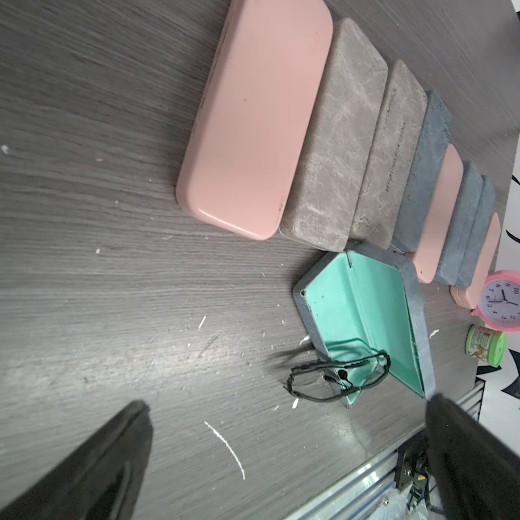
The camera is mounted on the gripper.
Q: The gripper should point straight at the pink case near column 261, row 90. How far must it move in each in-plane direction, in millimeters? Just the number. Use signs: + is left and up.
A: [14, 90]
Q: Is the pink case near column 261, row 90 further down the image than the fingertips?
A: Nope
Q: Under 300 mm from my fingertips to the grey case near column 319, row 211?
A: Yep
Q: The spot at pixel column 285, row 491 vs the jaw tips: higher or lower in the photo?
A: Lower
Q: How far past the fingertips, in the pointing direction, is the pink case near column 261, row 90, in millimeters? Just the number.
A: 136
